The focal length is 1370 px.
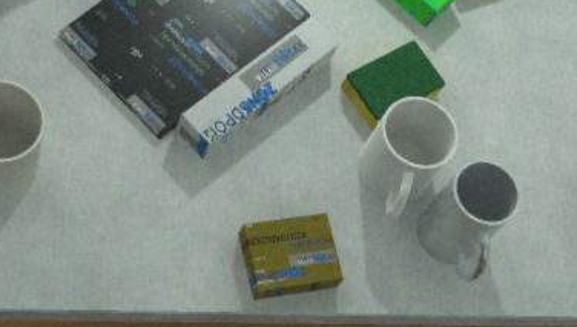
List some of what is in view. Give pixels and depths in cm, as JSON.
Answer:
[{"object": "book", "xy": [183, 26], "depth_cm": 144.5}]

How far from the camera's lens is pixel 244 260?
136.2 centimetres

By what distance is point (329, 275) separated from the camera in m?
1.348

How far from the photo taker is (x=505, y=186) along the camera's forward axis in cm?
135.8

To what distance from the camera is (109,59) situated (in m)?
1.409

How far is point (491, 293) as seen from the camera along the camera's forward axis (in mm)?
1413

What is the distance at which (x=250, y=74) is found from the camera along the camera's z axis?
4.618ft

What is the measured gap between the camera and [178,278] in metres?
1.340

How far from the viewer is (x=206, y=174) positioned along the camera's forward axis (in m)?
1.393
